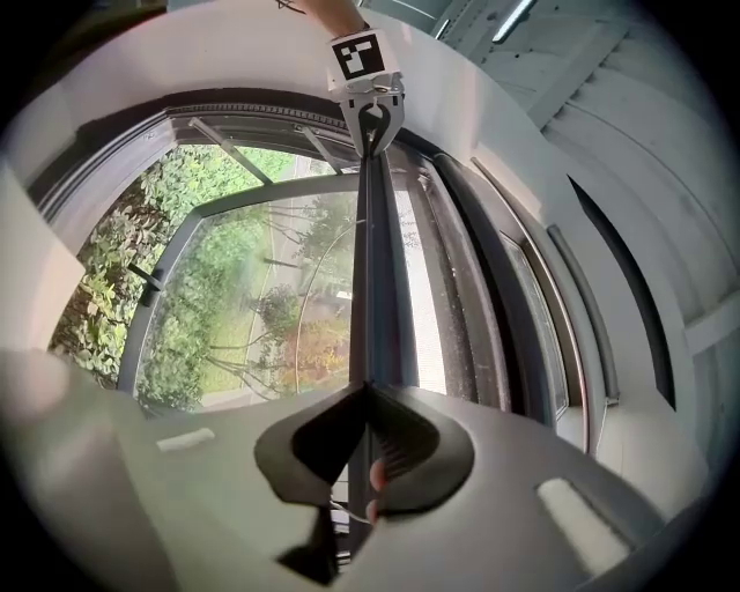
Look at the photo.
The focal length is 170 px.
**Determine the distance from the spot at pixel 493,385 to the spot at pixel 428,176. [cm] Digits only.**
45.4

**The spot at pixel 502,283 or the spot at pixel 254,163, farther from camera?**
spot at pixel 254,163

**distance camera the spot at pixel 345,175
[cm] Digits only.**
43.5

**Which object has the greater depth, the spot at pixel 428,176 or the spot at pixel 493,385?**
spot at pixel 428,176

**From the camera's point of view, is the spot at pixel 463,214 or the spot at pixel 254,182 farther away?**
spot at pixel 254,182

